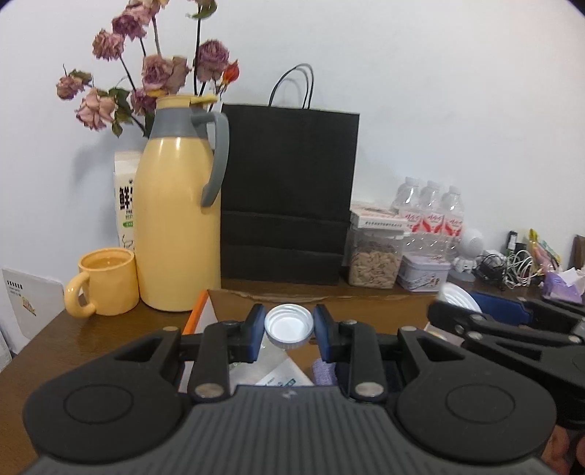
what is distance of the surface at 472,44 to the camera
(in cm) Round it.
The camera is 46 cm from the surface at 472,44.
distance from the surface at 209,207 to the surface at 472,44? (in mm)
I'd say 792 mm.
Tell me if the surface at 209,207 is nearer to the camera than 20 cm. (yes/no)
no
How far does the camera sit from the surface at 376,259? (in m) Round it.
About 0.51 m.
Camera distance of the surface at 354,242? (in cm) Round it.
The camera is 50 cm from the surface at 354,242.
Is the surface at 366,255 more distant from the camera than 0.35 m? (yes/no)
yes
